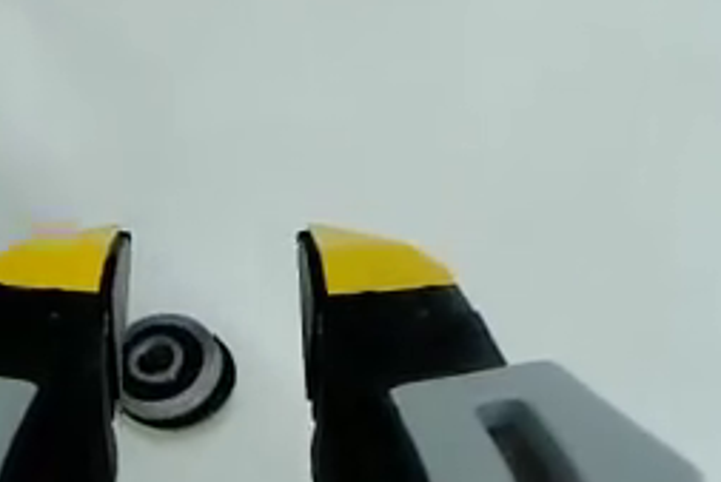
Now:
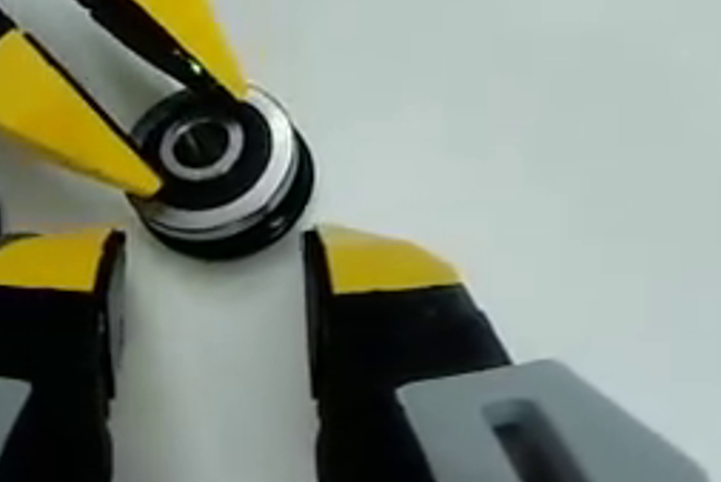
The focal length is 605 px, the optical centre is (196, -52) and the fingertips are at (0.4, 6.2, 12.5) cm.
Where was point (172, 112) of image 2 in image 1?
[132, 338]
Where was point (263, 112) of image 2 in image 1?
[197, 330]
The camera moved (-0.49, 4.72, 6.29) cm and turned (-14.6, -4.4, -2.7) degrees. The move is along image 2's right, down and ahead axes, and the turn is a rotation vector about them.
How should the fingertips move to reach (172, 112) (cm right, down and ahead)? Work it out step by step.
Match in image 1: (132, 338)
Lens distortion: too large to triangulate
Depth ≈ 13.7 cm
Right of the camera = (x - centre x) · depth / focal length = (172 - 196) · 13.7 / 605 = -0.5 cm
Down from the camera = (y - centre y) · depth / focal length = (112 - (-52)) · 13.7 / 605 = 3.7 cm
Offset = (right, down, depth) - fingertips = (-0.5, 3.7, 13.7) - (0.4, 6.2, 12.5) = (-0.9, -2.5, 1.2) cm
Between the fingers? no
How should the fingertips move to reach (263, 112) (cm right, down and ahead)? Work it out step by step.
Match in image 1: (197, 330)
Lens distortion: too large to triangulate
Depth ≈ 13.1 cm
Right of the camera ≈ 1.5 cm
Down from the camera ≈ 3.7 cm
Offset = (right, down, depth) - fingertips = (1.5, 3.7, 13.1) - (0.4, 6.2, 12.5) = (1.1, -2.5, 0.6) cm
Between the fingers? no
